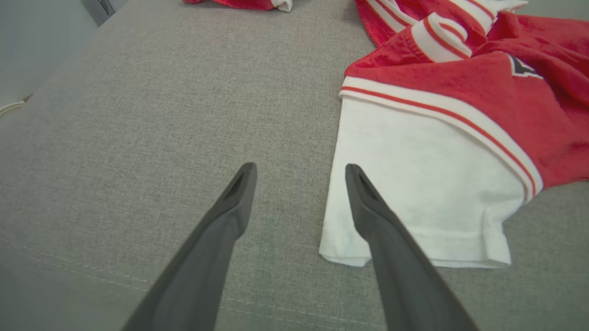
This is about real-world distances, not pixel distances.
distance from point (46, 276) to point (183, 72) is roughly 18.7 cm
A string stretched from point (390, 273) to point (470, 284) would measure 12.4 cm.
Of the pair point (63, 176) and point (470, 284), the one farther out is point (63, 176).
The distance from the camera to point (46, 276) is 14.5 cm.
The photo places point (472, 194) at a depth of 14.5 cm.
